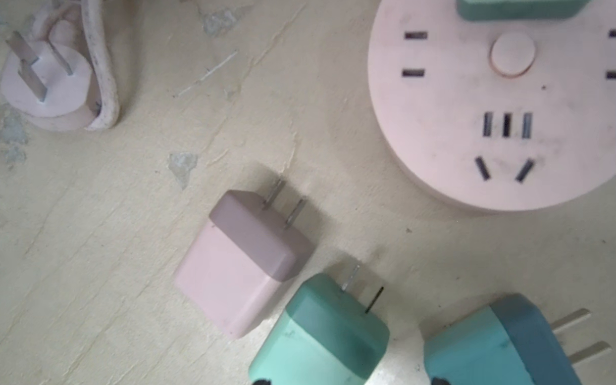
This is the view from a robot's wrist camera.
which is nearer, the mottled beige tabletop located at (29, 227) or the round pink power strip located at (527, 95)
the round pink power strip
I want to know how far the surface at (552, 232) is from the teal-and-blue charger block located at (512, 374).
about 5.7 centimeters
Which lies at a shorter distance from the camera: the surface at (167, 14) or the pink charger block located at (239, 263)?
the pink charger block located at (239, 263)
